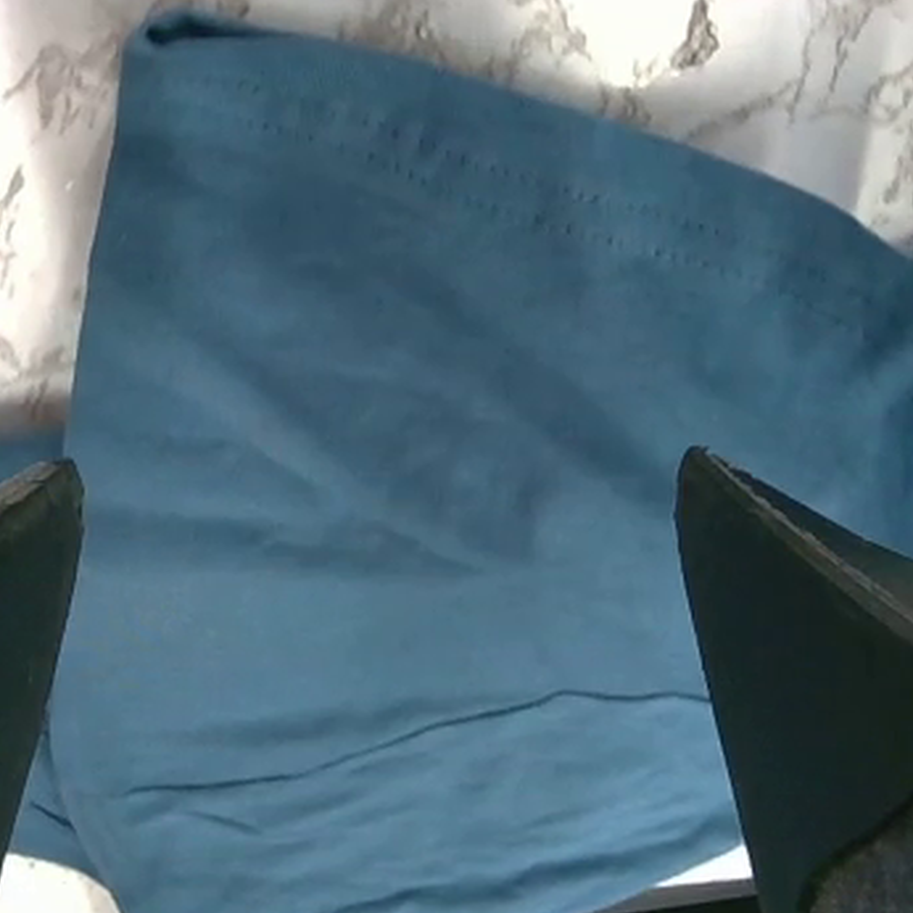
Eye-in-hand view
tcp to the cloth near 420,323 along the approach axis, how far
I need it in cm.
Approx. 4.1 centimetres

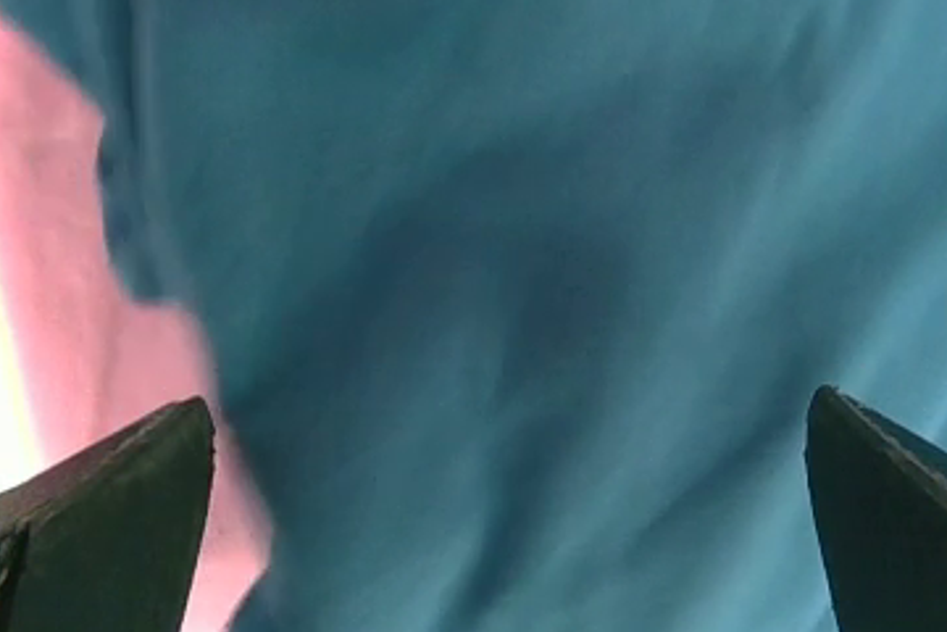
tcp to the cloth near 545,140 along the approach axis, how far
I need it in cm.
Approx. 5.1 centimetres

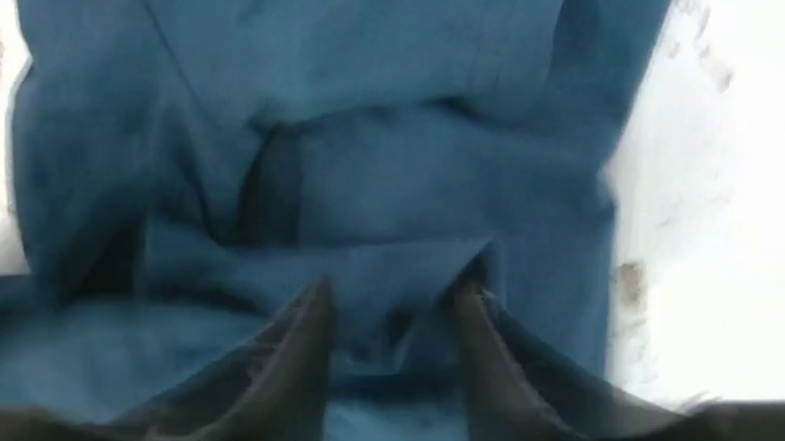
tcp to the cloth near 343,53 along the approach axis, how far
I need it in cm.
Approx. 6.1 centimetres

